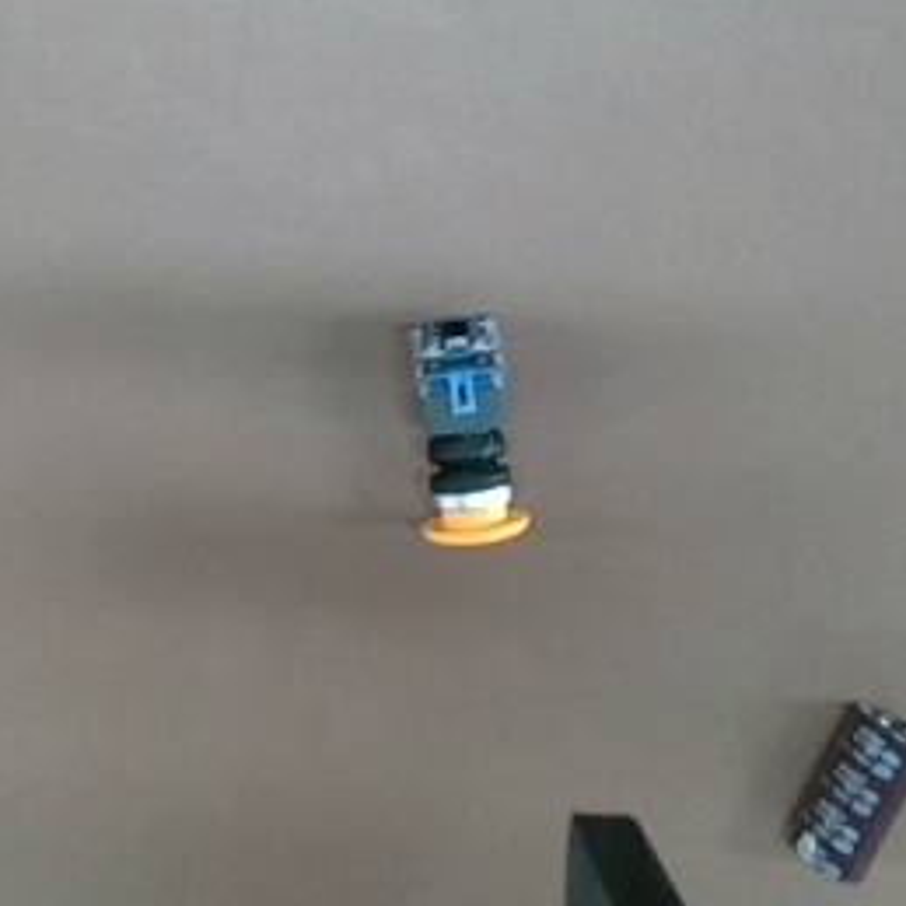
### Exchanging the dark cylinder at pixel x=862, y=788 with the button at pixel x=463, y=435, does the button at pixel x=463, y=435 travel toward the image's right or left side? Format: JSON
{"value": "right"}

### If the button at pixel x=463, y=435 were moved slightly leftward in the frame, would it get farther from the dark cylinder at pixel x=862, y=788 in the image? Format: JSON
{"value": "yes"}

